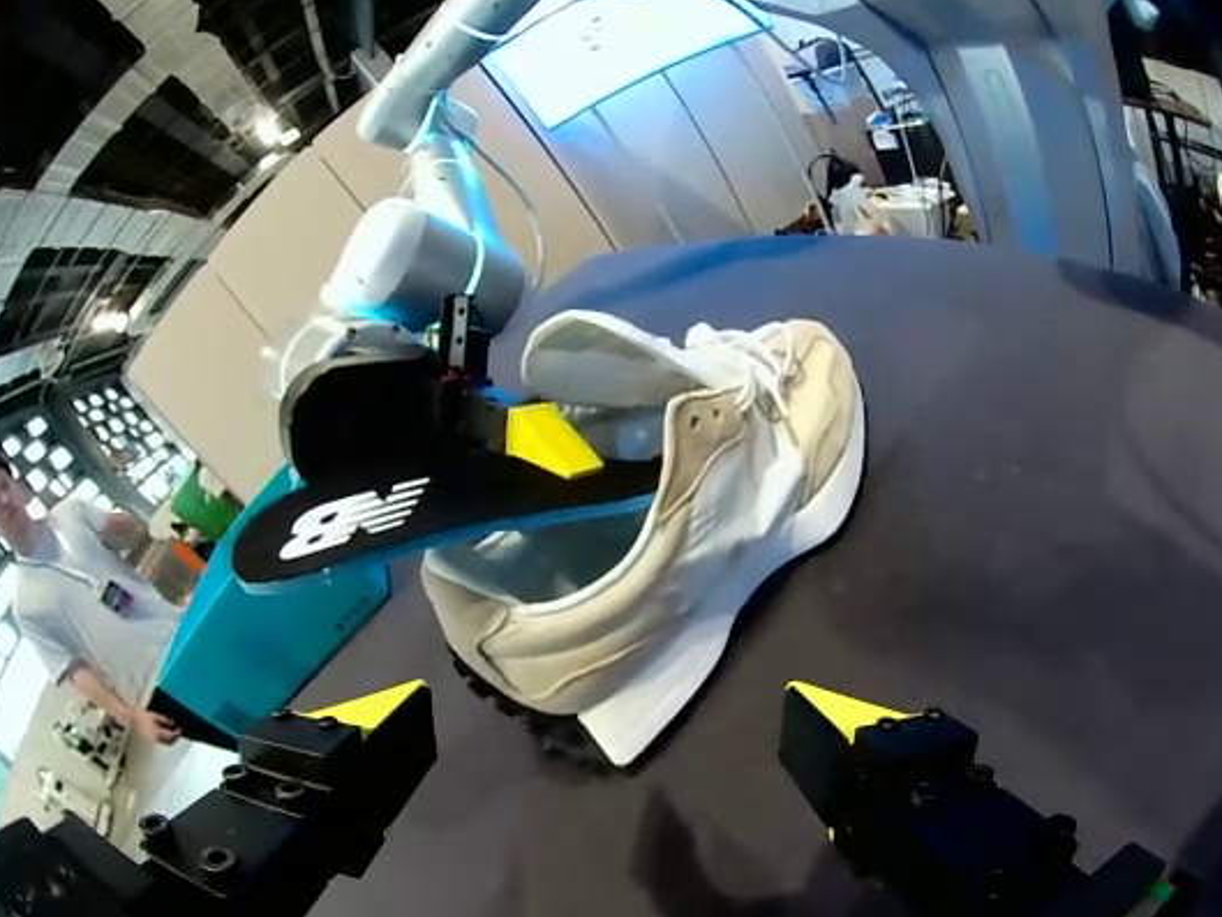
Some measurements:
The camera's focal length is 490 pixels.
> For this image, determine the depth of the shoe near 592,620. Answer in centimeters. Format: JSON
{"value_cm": 17.1}
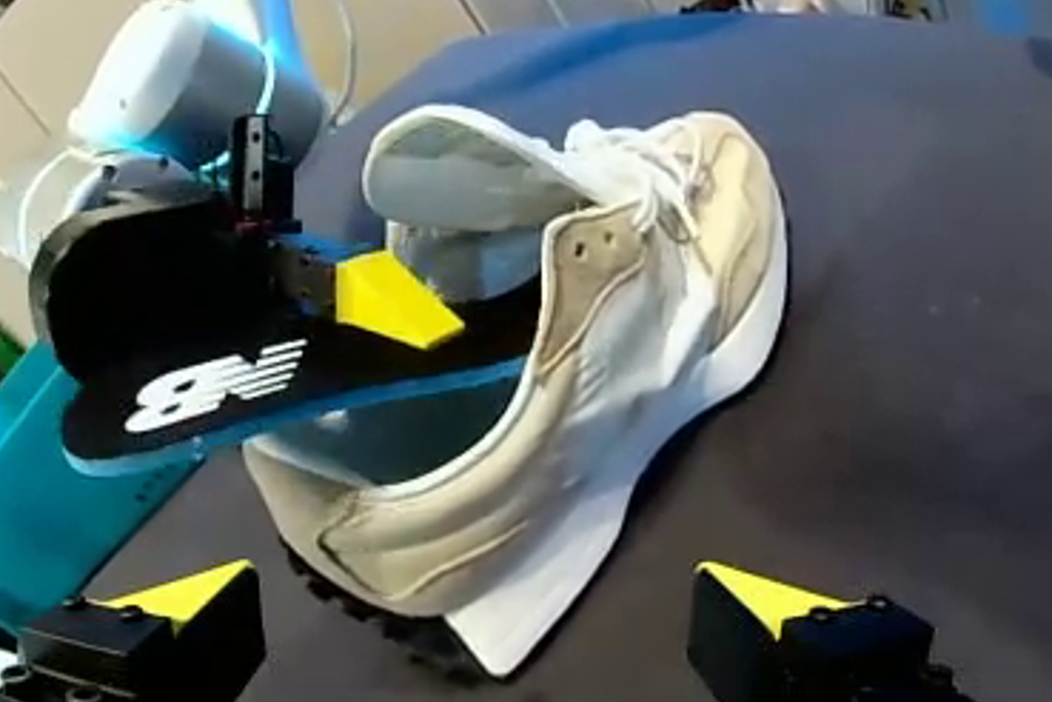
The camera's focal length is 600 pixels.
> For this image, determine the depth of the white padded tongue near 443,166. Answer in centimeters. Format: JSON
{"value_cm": 19.6}
